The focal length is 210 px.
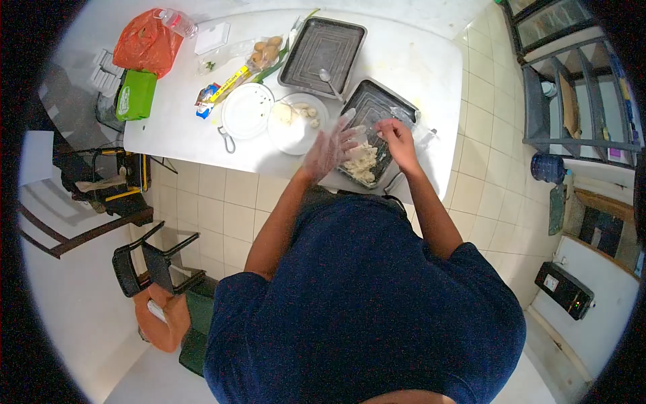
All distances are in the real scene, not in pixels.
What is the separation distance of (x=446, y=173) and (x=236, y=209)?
144.5cm

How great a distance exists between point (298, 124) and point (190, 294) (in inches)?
66.78

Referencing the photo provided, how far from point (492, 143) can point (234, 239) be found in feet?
7.728

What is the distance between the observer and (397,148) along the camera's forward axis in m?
0.442

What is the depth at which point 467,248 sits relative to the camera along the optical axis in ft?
1.205

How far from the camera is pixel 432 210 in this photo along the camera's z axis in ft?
1.429

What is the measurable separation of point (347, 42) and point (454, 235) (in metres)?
0.753

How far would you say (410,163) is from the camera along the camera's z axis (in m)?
0.440

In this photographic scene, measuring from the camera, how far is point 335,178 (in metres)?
0.689

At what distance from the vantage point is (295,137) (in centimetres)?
68.9

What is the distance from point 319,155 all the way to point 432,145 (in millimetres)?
447

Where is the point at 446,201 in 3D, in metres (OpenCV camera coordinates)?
(0.874, 0.002, 1.463)

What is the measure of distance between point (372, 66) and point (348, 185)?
0.471m

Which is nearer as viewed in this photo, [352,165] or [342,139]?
[342,139]

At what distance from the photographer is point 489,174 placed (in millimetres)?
1421

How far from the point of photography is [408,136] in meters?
0.443

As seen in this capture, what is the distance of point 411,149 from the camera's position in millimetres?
444

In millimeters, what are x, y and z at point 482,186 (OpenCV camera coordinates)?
(1251, -130, 1428)

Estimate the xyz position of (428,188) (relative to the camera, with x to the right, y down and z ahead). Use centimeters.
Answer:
(21.5, -3.0, 44.3)
